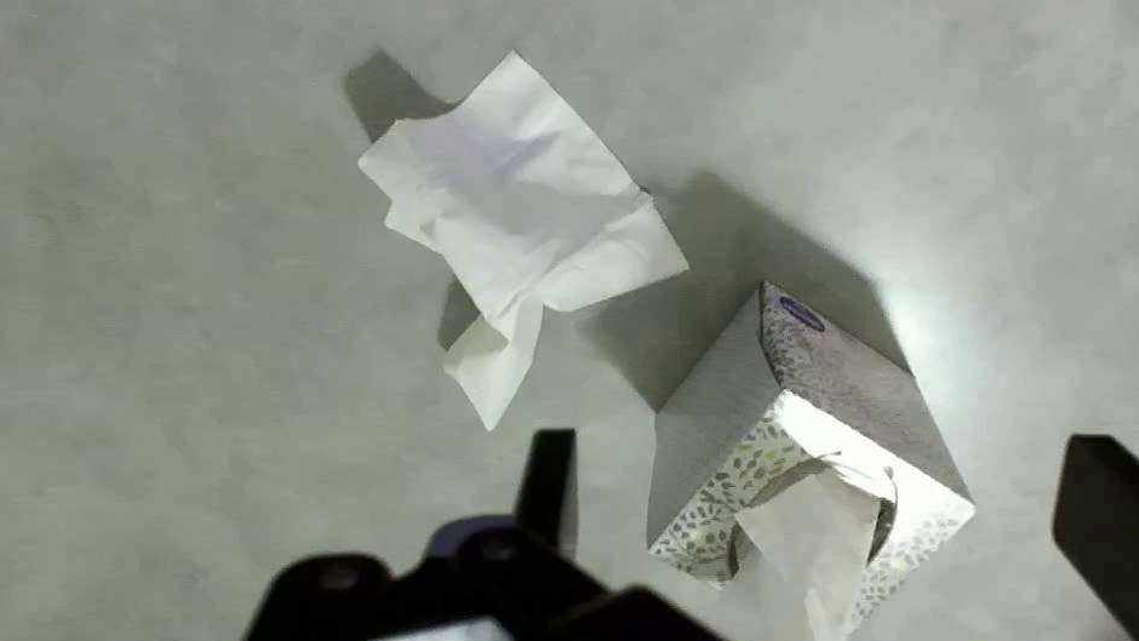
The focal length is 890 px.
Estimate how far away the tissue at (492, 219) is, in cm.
44.1
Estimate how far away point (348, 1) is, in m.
0.449
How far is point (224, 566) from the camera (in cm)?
62.6
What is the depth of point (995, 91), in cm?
44.9
